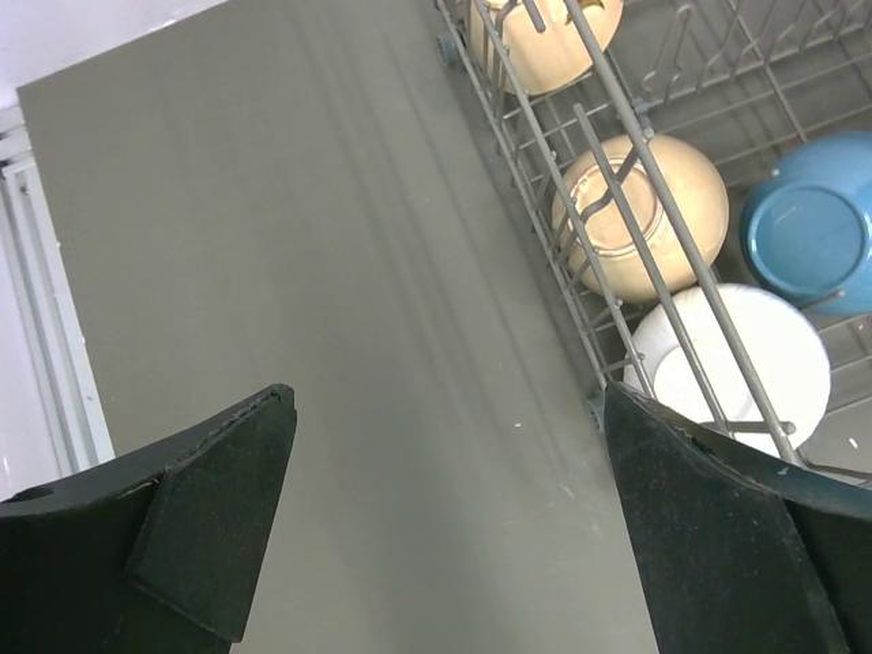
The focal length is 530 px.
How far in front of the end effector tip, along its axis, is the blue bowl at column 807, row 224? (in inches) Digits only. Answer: 6.7
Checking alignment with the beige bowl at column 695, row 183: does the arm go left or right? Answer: right
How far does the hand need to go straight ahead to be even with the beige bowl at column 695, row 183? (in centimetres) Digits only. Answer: 19.6
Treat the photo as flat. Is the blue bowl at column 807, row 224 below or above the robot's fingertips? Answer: above
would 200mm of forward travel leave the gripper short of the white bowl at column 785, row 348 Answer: no
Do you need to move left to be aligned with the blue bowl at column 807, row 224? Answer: no
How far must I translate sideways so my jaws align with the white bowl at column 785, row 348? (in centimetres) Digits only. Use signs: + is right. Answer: 18.8
